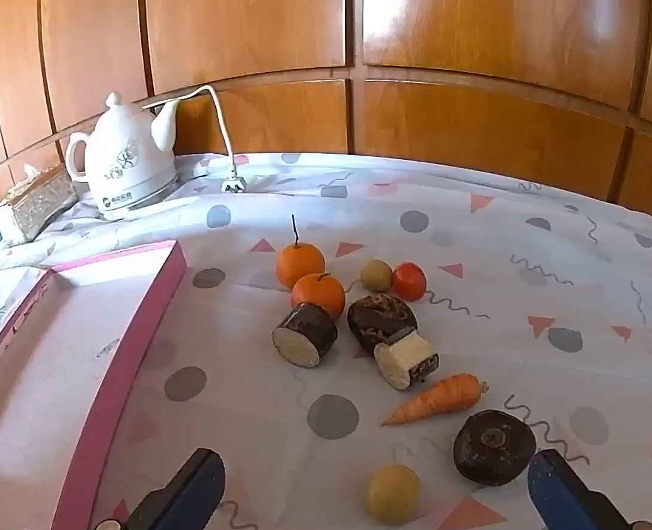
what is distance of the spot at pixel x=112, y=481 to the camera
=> approximately 0.165 m
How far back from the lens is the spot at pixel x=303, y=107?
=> approximately 0.520 m
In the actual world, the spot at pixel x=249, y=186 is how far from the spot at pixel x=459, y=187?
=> approximately 0.284 m
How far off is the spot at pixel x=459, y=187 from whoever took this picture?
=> approximately 0.409 m
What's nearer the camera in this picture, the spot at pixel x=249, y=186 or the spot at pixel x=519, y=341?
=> the spot at pixel x=519, y=341
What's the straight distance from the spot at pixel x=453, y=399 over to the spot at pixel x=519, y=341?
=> approximately 0.090 m
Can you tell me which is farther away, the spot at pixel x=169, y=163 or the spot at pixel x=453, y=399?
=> the spot at pixel x=169, y=163
